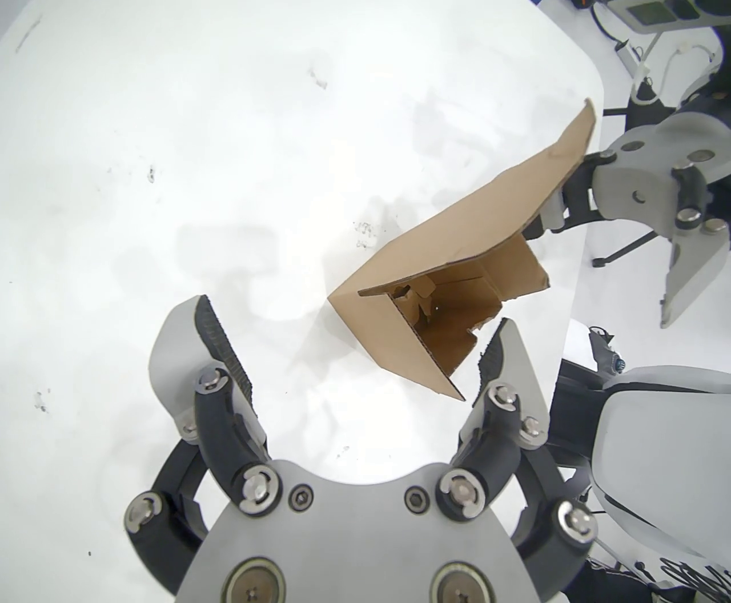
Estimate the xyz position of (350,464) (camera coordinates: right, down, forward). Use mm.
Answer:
(-5, 135, 236)

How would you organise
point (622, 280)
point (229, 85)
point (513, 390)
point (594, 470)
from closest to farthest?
point (513, 390) < point (229, 85) < point (594, 470) < point (622, 280)

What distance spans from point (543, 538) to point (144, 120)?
0.306 meters

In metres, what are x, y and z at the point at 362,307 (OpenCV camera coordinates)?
(0.004, -0.001, 0.179)

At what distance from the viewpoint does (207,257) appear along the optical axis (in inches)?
7.96

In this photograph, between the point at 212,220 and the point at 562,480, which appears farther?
the point at 212,220

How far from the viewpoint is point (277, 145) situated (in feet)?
0.721

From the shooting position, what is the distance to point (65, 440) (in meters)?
0.170

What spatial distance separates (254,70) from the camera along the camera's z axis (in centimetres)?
21.4

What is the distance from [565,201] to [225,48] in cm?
28.5

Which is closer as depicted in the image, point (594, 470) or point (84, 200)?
point (84, 200)

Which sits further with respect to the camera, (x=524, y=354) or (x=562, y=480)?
(x=524, y=354)

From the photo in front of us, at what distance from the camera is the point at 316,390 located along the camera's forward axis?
227 mm

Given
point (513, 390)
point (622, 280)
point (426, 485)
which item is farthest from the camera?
point (622, 280)

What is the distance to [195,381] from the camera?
7.7 cm

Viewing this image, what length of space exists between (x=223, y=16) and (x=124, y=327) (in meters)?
0.260

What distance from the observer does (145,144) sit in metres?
0.189

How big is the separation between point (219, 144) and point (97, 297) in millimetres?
142

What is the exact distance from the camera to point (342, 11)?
238 millimetres

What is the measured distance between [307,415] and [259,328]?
0.268ft

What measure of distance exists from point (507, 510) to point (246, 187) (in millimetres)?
417

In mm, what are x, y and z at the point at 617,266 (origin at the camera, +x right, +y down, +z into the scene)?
(1439, -237, 1423)

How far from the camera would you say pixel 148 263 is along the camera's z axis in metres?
0.190
